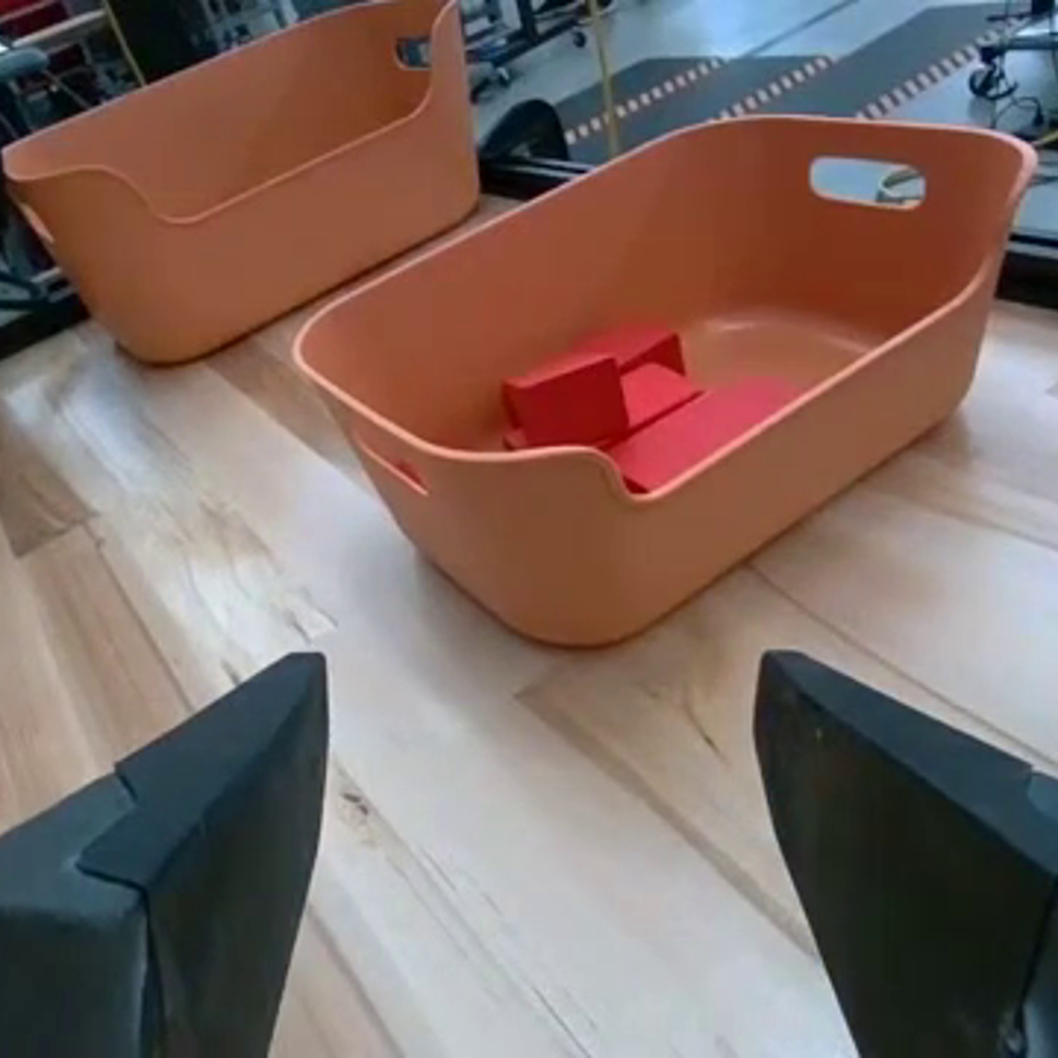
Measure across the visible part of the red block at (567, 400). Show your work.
True size ≈ 3.7 cm
Opposite edges: (507, 404), (621, 397)
Size in the image = √((621 − 507)² + (404 − 397)²) = 114 px
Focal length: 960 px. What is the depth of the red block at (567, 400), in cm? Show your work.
Depth = focal length × true size ÷ size in the image = 960 × 3.7 ÷ 114 = 31.2 cm
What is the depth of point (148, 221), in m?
0.467
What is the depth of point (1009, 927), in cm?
6.4
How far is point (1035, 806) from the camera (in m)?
0.069
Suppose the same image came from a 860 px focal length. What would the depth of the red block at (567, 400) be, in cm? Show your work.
Depth = focal length × true size ÷ size in the image = 860 × 3.7 ÷ 114 = 27.9 cm
